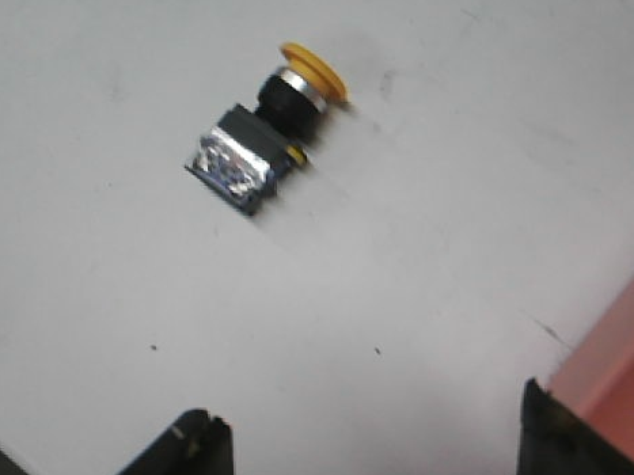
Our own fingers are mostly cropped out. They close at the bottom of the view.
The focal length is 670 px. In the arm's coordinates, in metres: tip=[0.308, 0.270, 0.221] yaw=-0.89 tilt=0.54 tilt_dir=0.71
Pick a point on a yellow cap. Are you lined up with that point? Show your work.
Yellow cap: pixel (303, 63)
Spot straight below the gripper: (382, 416)
Offset right in the picture: about -0.031 m
Offset up in the picture: about 0.157 m
Picture right, in the arm's axes = (cos(yaw), sin(yaw)) = (cos(-0.89), sin(-0.89)) = (0.629, -0.777)
Picture up, in the arm's axes = (-sin(yaw), cos(yaw)) = (0.777, 0.629)
Move = offset right * picture right + offset up * picture up = -0.031 * (0.629, -0.777) + 0.157 * (0.777, 0.629) = (0.102, 0.123) m
Target = tip + move = (0.308, 0.270) + (0.102, 0.123) = (0.410, 0.393) m
Length of the move = sqrt(0.102^2 + 0.123^2) = 0.160 m
Lined up (within 0.02 m)? 0.160 >= 0.02, so no
